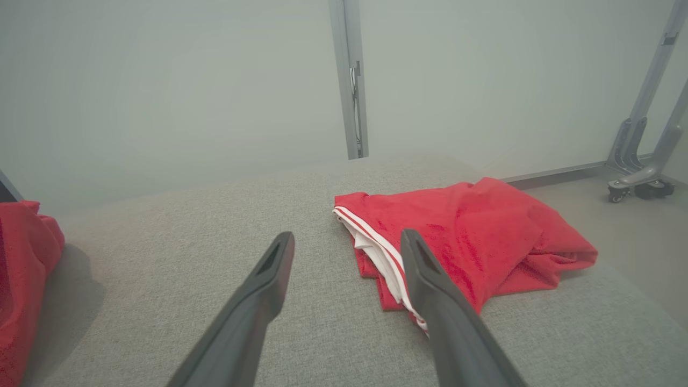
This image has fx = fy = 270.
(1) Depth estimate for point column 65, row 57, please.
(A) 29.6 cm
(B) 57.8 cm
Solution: (B)
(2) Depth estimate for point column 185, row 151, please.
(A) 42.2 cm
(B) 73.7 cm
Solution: (B)
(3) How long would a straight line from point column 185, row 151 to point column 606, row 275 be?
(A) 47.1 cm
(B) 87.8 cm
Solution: (B)
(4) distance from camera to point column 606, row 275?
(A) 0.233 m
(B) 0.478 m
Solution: (A)
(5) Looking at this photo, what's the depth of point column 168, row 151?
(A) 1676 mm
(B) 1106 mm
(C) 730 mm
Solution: (C)
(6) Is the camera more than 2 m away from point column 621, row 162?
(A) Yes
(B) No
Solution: (B)
